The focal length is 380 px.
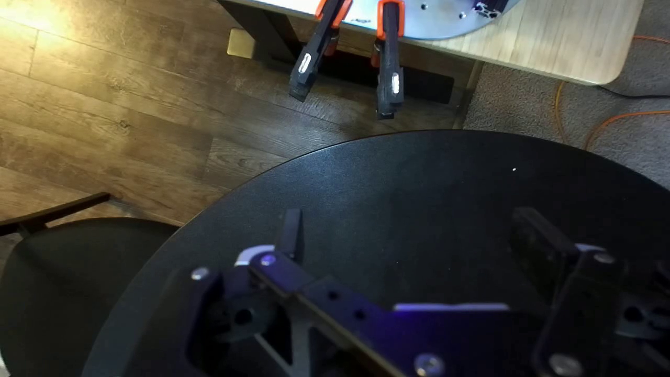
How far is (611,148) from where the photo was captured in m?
1.202

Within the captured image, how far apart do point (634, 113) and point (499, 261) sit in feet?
3.384

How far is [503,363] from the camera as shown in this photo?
80 mm

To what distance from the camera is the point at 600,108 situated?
1.191m

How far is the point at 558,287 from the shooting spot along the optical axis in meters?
0.128

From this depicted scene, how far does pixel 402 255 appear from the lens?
0.509 m

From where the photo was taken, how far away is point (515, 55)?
51.0 cm

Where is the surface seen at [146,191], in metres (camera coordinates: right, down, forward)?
(-0.679, 0.008, 1.366)

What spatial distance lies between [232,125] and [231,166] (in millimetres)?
141

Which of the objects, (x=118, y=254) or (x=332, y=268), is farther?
(x=118, y=254)

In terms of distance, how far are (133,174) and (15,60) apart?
1.802 feet

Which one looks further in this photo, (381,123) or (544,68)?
(381,123)

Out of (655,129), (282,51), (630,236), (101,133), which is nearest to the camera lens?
(630,236)

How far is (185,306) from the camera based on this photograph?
0.312 feet

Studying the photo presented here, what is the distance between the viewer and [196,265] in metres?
0.518

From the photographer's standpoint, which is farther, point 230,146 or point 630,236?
point 230,146

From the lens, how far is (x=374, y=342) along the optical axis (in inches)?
2.96

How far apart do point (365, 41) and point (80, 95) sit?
99.8 cm

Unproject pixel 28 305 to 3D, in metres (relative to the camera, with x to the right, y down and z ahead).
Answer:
(-0.684, 0.256, 0.850)

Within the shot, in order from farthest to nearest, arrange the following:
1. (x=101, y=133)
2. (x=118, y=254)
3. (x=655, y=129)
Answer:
(x=101, y=133) → (x=655, y=129) → (x=118, y=254)

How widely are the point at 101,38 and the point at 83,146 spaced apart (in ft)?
1.244

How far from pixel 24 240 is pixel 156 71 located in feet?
2.328

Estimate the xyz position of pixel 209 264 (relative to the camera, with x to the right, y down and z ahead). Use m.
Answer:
(-0.172, 0.101, 0.517)
